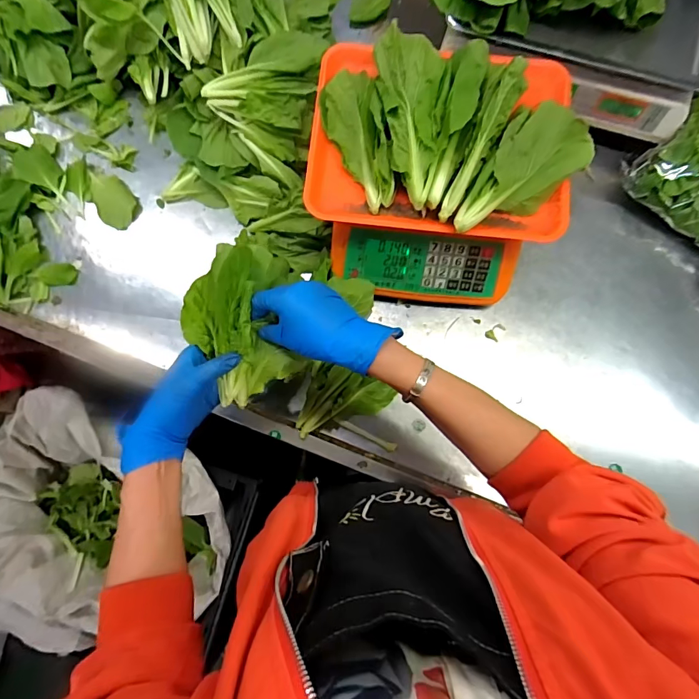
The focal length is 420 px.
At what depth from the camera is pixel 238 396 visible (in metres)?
0.448

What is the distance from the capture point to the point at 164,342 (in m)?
0.585

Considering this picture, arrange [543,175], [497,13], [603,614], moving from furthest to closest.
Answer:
[497,13], [543,175], [603,614]

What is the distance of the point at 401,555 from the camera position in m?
0.294

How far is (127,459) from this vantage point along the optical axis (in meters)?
0.407

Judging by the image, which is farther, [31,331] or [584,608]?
[31,331]

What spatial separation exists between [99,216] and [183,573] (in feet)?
1.664

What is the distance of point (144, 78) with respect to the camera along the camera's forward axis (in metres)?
0.586

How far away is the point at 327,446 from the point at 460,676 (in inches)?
13.32

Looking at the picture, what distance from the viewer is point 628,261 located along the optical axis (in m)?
0.611

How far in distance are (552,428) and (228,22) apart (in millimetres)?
690

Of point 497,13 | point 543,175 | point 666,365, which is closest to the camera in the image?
point 543,175

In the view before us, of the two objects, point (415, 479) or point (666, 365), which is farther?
point (666, 365)

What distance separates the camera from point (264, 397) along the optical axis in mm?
566

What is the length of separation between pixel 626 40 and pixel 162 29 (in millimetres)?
615

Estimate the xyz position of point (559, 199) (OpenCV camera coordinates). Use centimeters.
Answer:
(24.3, -17.3, 48.6)

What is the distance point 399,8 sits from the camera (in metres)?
0.681

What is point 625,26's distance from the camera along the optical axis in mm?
551

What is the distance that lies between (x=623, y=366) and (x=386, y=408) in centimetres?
33.4

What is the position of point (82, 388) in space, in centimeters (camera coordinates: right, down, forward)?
(-61.2, 9.0, 96.5)

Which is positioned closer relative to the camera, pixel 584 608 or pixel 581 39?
pixel 584 608

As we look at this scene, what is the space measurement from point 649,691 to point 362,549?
0.170 metres

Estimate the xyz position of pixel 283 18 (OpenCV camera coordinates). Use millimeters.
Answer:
(-93, -469, 597)
